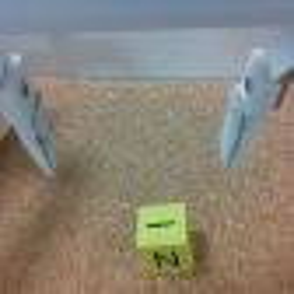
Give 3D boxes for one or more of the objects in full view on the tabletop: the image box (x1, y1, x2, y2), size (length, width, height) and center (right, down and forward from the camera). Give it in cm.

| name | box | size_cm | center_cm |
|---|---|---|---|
| yellow cube | [136, 203, 192, 273] | [3.5, 3.2, 3.7] | [1.4, 6.6, 26.0] |

